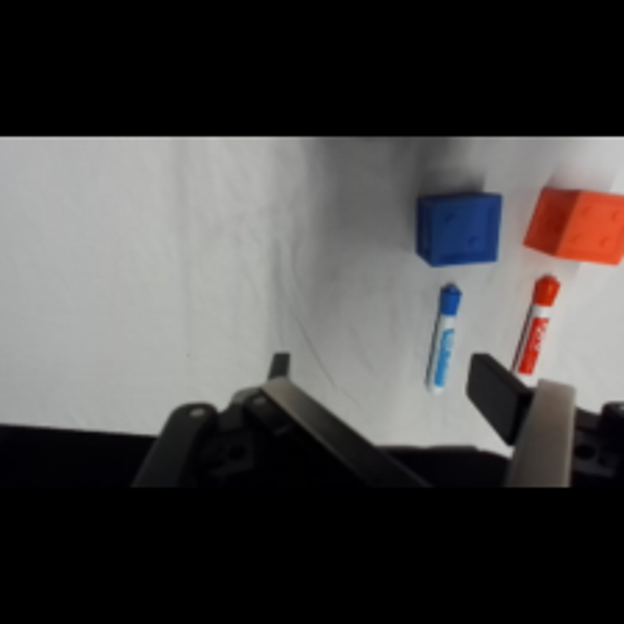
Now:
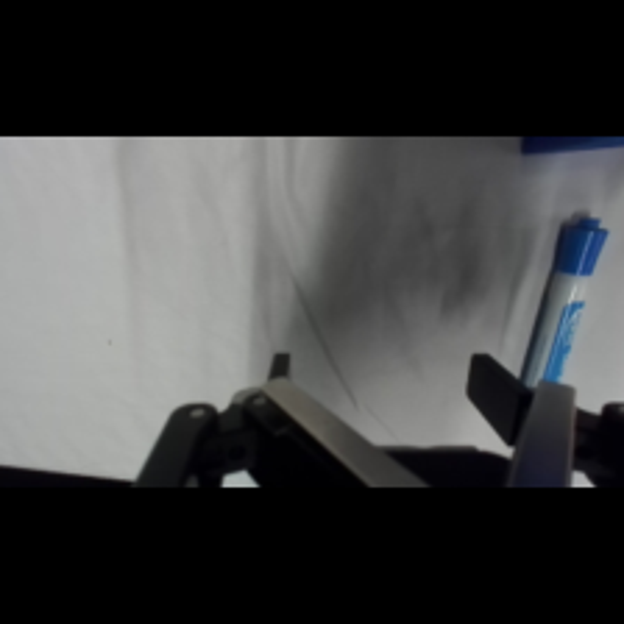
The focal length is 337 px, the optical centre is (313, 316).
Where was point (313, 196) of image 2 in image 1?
[304, 274]
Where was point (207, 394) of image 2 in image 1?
[245, 382]
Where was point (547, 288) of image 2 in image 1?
[432, 319]
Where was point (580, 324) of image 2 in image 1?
[453, 337]
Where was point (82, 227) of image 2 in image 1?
[175, 291]
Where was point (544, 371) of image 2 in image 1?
[435, 364]
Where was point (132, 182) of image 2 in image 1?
[205, 268]
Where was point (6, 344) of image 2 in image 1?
[124, 357]
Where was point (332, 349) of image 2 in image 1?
[318, 355]
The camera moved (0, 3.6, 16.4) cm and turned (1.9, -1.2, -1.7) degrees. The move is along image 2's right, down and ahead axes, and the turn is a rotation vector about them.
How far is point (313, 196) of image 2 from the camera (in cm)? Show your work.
Same point in image 1: (304, 274)
Lens distortion: small
Corrected for the turn = (304, 274) rotated by (-1.9, 1.2, 1.7) degrees = (312, 285)
Disparity in y = 285 - 196 = 89 px
Pixels from centre = 285 - 316 = -31 px
Depth = (focal length * move down - pixels from centre * move ahead) / disparity = (337 * 3.6 - (-31) * 16.4) / 89 = (1213.2 - (-508.4)) / 89 = 1721.6 / 89 = 19.3 cm
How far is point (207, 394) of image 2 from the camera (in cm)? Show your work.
Same point in image 1: (245, 382)
Lens distortion: small
Corrected for the turn = (245, 382) rotated by (-1.9, 1.2, 1.7) degrees = (250, 391)
Disparity in x = 250 - 207 = 43 px
Pixels from centre = 250 - 313 = -63 px
Depth = (focal length * move right - pixels from centre * move ahead) / disparity = (337 * 0 - (-63) * 16.4) / 43 = (0 - (-1033.2)) / 43 = 1033.2 / 43 = 24.0 cm
